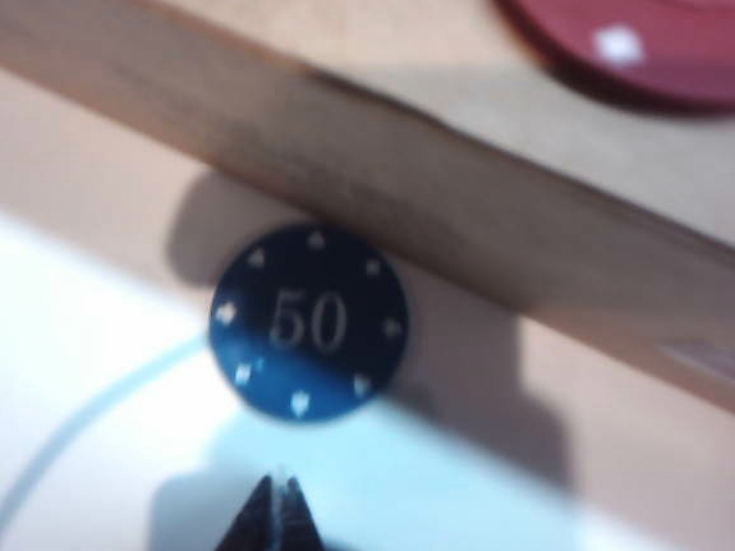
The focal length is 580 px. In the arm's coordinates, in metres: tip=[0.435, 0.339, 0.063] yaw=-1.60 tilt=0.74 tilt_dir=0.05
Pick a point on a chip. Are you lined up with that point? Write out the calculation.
Chip: pixel (309, 312)
Spot straight below the gripper: (294, 461)
Error right in the picture ≈ 0.002 m
Error up in the picture ≈ 0.028 m
Picture right, in the arm's axes = (cos(yaw), sin(yaw)) = (cos(-1.60), sin(-1.60)) = (-0.029, -1.000)
Picture up, in the arm's axes = (-sin(yaw), cos(yaw)) = (1.000, -0.029)
Move = error right × picture right + error up × picture up = 0.002 × (-0.029, -1.000) + 0.028 × (1.000, -0.029) = (0.028, -0.003) m
New position = tip + move = (0.435, 0.339) + (0.028, -0.003) = (0.463, 0.336) m
Length of the move = √(0.028² + (-0.003)²) = 0.028 m
Lined up (within 0.02 m)? 0.028 ≥ 0.02, so no
